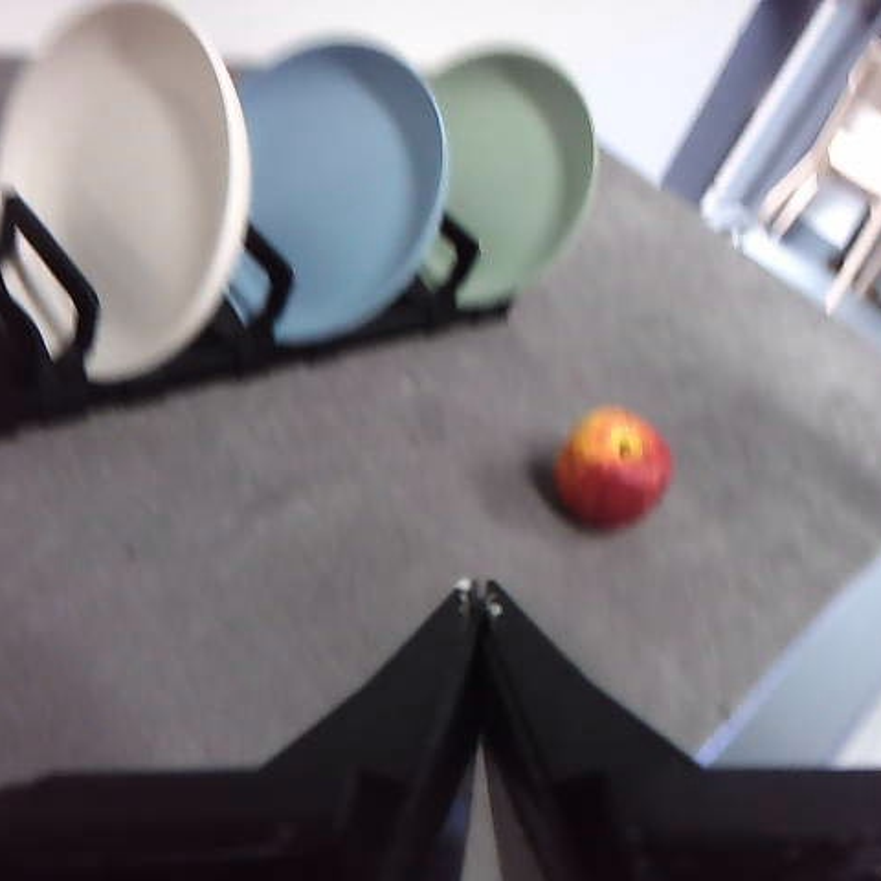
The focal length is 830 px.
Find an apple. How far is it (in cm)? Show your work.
Pixel: (613, 468)
Edge pixels: (583, 522), (643, 419)
Size in pixels = sqrt((643 - 583)**2 + (522 - 419)**2) = 119 px
True size ~ 7.6 cm
Depth = focal length * true size / size in pixels = 830 * 7.6 / 119 = 53.0 cm
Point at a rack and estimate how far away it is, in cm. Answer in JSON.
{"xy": [13, 384], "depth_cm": 42.6}
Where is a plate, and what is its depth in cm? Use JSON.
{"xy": [123, 138], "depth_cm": 45.9}
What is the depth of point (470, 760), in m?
0.114
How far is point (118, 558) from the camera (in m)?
0.395
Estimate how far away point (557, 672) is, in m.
0.098
